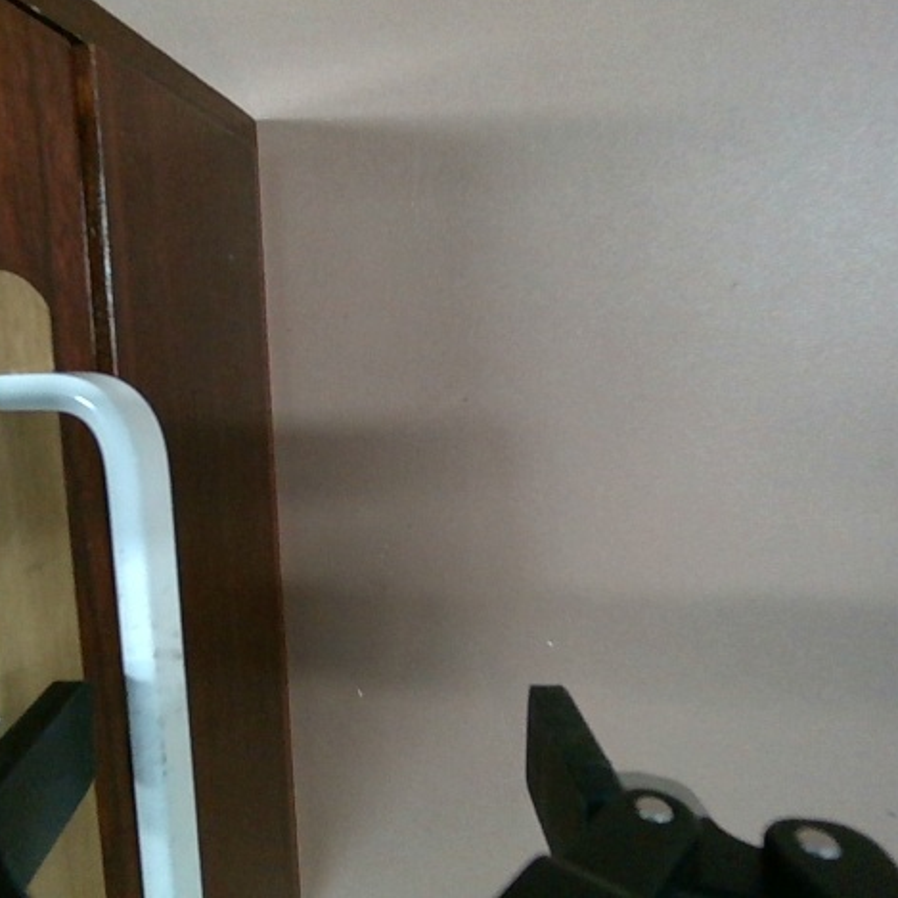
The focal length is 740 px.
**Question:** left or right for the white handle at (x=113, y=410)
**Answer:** Pretty sure it's left.

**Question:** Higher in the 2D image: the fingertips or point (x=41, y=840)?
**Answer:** The fingertips are higher in the 2D image.

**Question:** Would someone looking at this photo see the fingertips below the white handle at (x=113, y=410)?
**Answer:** Yes.

